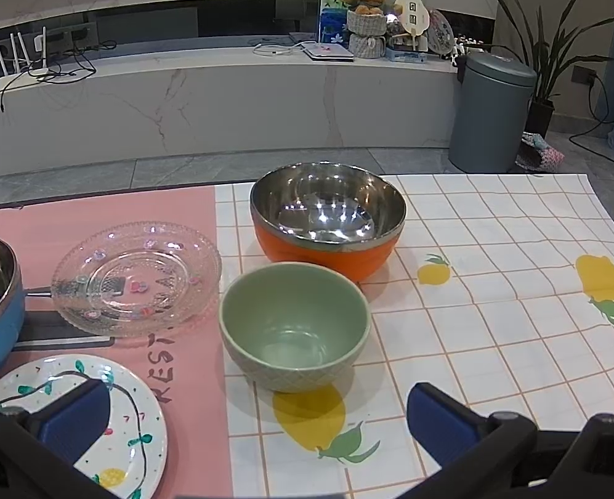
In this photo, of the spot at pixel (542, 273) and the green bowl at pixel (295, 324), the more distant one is the spot at pixel (542, 273).
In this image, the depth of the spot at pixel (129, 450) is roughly 252 mm.
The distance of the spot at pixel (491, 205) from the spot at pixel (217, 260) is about 340 mm.
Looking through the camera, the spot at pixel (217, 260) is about 416 mm away.
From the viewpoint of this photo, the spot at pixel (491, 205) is 538 mm away.
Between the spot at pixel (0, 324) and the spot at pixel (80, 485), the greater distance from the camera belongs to the spot at pixel (0, 324).
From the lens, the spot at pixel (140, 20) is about 1466 mm away.
